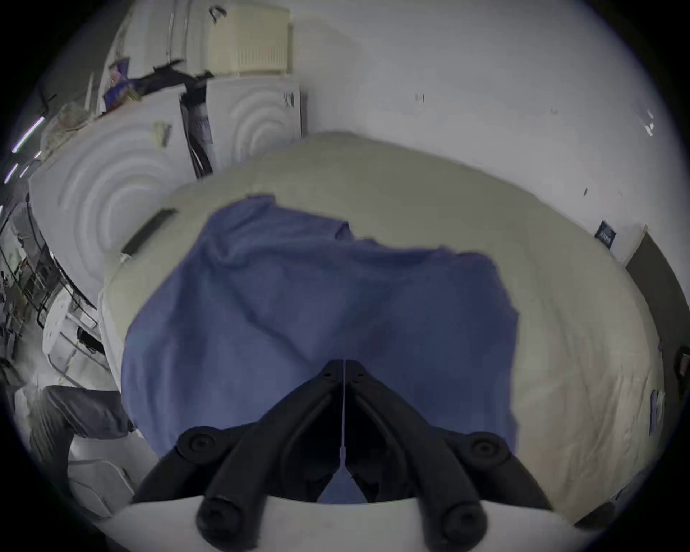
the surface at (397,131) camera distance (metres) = 0.820
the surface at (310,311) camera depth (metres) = 0.189
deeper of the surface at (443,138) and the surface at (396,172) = surface at (443,138)
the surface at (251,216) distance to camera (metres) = 0.279
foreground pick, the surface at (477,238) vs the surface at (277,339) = surface at (277,339)
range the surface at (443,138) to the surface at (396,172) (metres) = 0.574
